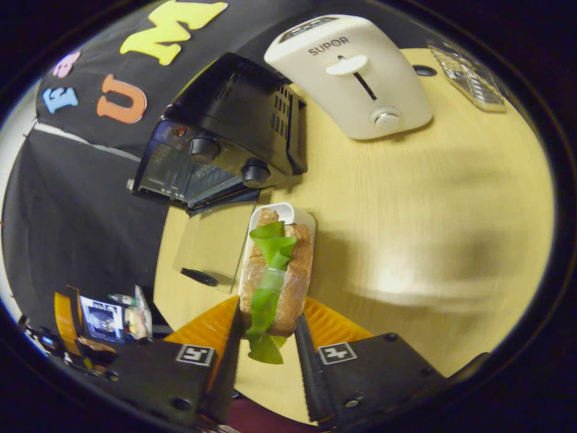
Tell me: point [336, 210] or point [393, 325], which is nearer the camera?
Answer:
point [393, 325]
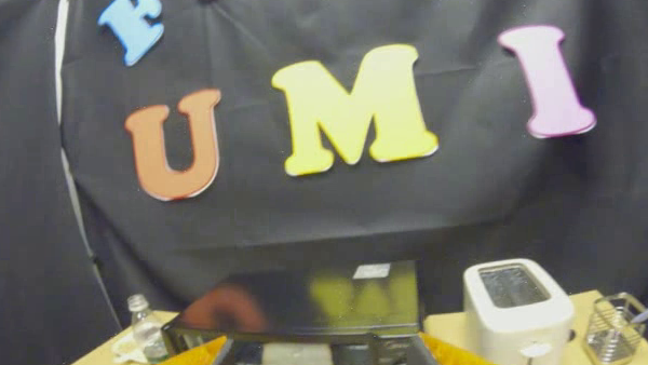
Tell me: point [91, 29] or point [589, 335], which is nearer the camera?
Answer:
point [589, 335]
